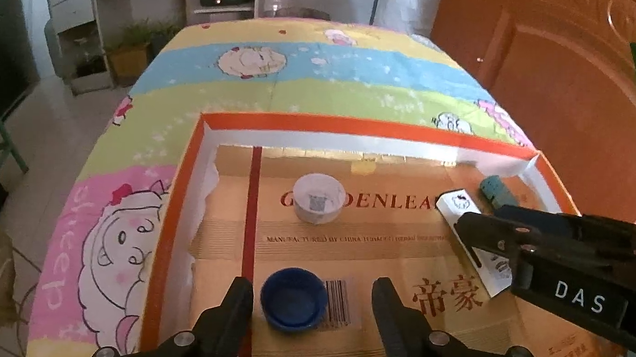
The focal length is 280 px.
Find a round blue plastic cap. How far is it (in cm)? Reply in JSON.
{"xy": [293, 304], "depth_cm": 12.6}
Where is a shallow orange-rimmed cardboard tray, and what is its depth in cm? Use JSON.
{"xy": [343, 123], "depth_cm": 18.7}
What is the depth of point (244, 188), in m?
0.175
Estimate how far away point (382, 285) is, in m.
0.111
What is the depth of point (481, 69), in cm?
48.0
